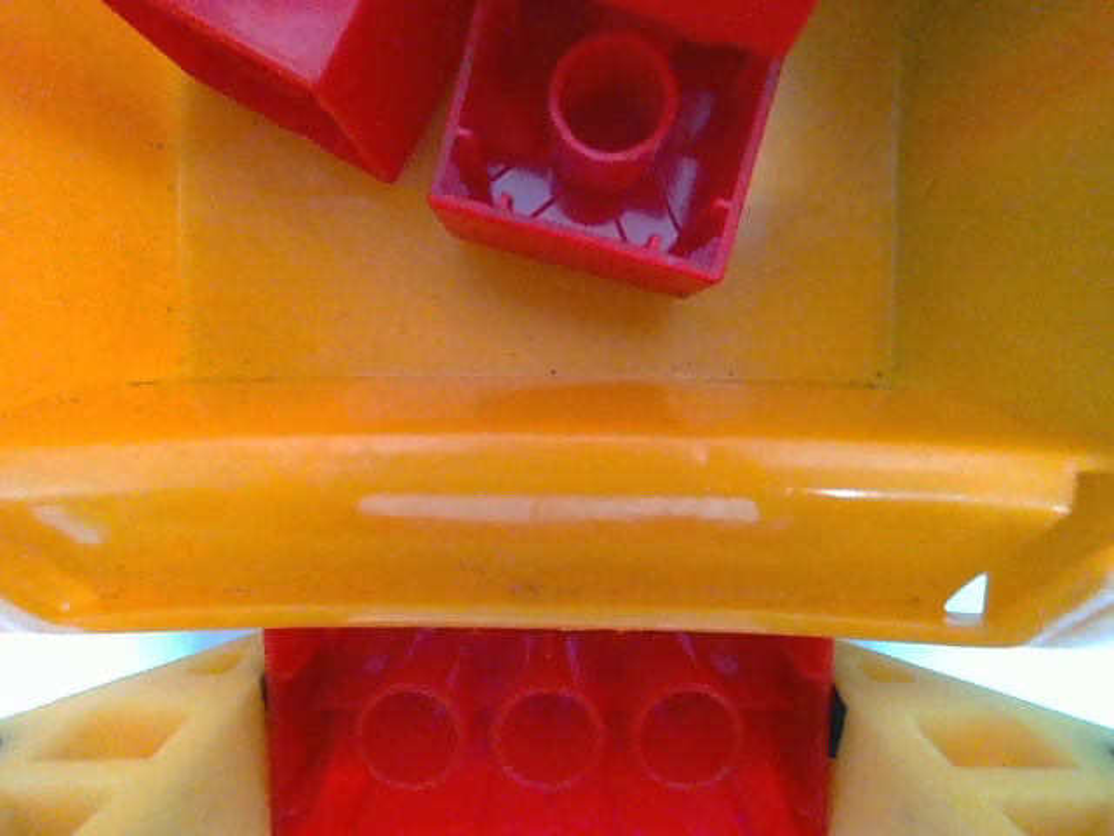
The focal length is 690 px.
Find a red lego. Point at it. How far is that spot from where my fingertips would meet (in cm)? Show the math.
Where the fingertips would meet: pixel (551, 673), depth ~ 9.4 cm
Red lego: pixel (474, 732), depth ~ 7.6 cm
Forward = object depth - fingertip depth = 7.6 - 9.4 = -1.8 cm
Right of the fingertips ~ -0.9 cm
Down from the fingertips ~ 0.0 cm
Straight-line distance = sqrt(forward**2 + right**2 + down**2) = sqrt((-1.8)**2 + (-0.9)**2 + 0.0**2) = 2.0 cm
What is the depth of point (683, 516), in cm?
5.6
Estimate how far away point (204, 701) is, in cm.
7.1
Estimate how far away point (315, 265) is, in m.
0.095
